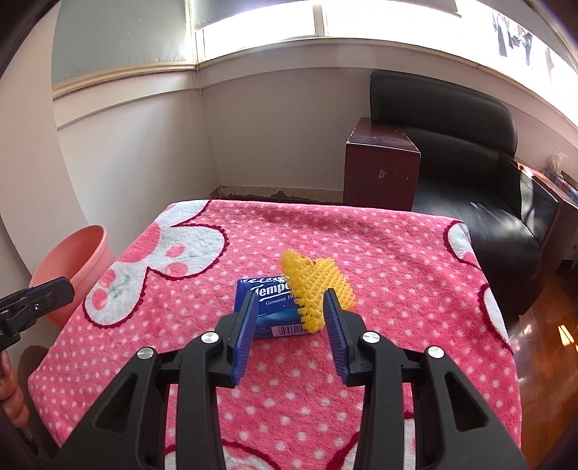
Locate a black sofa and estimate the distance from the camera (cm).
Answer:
(470, 152), 68.0 cm

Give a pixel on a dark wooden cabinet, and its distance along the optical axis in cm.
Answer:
(379,163), 46.8 cm

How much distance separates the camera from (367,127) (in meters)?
0.698

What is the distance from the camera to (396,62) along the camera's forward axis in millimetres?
735

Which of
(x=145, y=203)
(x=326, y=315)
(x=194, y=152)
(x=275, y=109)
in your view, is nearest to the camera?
(x=326, y=315)

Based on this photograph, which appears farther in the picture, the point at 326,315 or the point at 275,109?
the point at 275,109

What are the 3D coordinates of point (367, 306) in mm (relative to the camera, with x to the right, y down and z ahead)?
(76, 67, 202)

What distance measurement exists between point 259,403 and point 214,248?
208 millimetres

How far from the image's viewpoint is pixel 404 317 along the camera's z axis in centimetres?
18.4

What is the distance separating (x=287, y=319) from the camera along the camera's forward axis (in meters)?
0.171

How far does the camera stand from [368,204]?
533 mm

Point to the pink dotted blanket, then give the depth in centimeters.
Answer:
(379, 246), 26.7 centimeters

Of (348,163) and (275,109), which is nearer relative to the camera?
(348,163)

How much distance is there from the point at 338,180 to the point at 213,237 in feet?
3.690

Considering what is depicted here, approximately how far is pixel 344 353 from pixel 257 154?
1.402 meters

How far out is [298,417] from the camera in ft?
0.407

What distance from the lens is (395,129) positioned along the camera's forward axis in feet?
2.233

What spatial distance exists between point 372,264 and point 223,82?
1365 millimetres

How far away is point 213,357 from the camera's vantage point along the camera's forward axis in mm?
70

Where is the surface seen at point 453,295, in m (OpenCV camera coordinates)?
(0.175, 0.061, 0.185)

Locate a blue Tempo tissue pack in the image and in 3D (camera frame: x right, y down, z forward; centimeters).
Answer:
(269, 307), at (-1.7, 5.8, 17.9)
